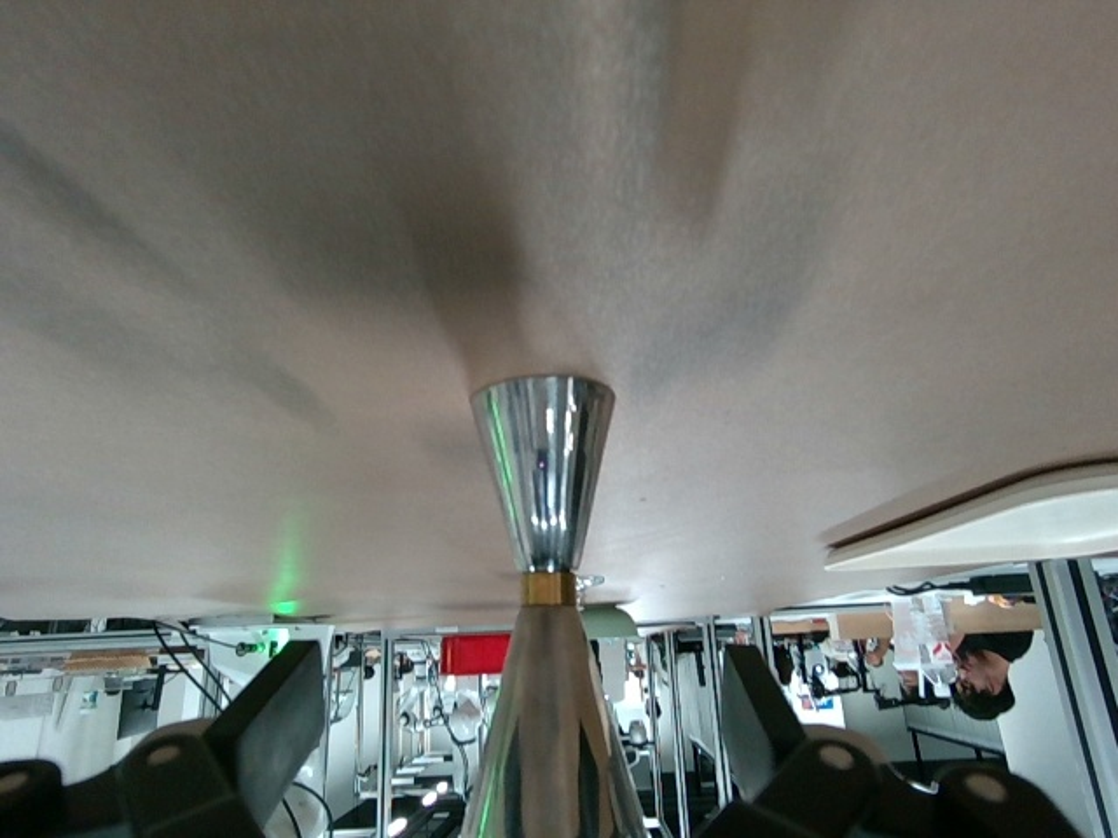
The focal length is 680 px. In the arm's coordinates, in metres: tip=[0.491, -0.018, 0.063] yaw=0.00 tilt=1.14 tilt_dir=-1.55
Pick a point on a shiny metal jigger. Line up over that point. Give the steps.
Shiny metal jigger: at (545, 507)
Where the gripper would land: (519, 618)
Error right in the image ~ 0.009 m
Error up in the image ~ 0.004 m
Image right, in the arm's axes = (cos(yaw), sin(yaw)) = (cos(0.00), sin(0.00)) = (1.000, 0.000)
Image up, in the arm's axes = (-sin(yaw), cos(yaw)) = (0.000, 1.000)
Move = error right * image right + error up * image up = 0.009 * (1.000, 0.000) + 0.004 * (0.000, 1.000) = (0.009, 0.004) m
Goal = tip + move = (0.491, -0.018) + (0.009, 0.004) = (0.500, -0.014) m
Length of the move = sqrt(0.009**2 + 0.004**2) = 0.010 m
Lined up before moving (within 0.02 m)? 0.010 < 0.02, so yes
